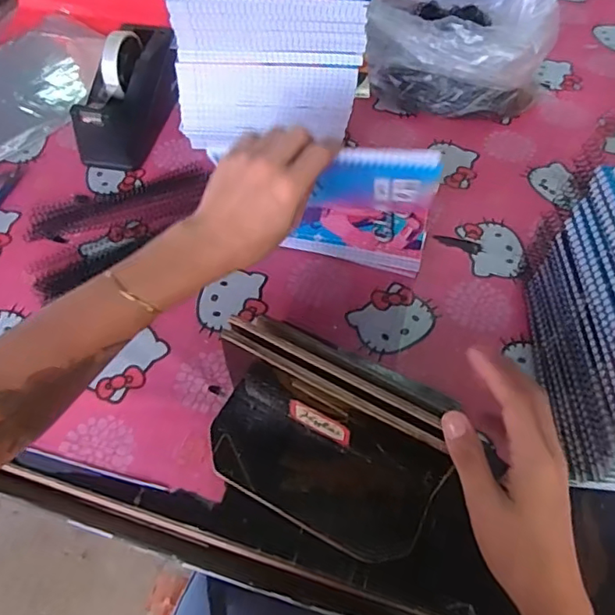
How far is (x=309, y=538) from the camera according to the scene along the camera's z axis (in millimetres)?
470

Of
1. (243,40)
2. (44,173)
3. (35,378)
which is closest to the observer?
(35,378)

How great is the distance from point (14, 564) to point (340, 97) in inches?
49.61

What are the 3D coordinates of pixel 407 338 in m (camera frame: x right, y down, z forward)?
(0.104, 0.029, 0.559)

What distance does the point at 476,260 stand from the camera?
61.1 cm

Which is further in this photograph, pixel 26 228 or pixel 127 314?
pixel 26 228

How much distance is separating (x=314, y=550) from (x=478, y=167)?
0.489 m

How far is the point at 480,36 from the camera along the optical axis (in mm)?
636

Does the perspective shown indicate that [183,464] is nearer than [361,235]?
Yes

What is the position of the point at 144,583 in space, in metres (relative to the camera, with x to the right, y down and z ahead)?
(-0.356, 0.596, 1.285)

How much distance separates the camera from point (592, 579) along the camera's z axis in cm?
45.0

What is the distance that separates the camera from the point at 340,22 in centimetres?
50.8

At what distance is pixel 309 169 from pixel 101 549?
1209mm

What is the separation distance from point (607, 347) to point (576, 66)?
60.3 cm

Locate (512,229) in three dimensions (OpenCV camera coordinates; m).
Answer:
(0.245, -0.095, 0.628)

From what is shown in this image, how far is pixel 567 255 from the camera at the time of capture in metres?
0.466

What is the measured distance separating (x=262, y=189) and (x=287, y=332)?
0.151 metres

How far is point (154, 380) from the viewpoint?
0.545 meters

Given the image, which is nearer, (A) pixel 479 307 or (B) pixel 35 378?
(B) pixel 35 378

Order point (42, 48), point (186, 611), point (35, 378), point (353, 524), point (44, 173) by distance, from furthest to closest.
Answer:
point (42, 48) → point (44, 173) → point (186, 611) → point (353, 524) → point (35, 378)

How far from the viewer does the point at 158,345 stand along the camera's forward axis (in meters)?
0.563

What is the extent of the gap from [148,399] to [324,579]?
0.729 ft

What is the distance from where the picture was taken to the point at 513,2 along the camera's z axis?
0.681 m
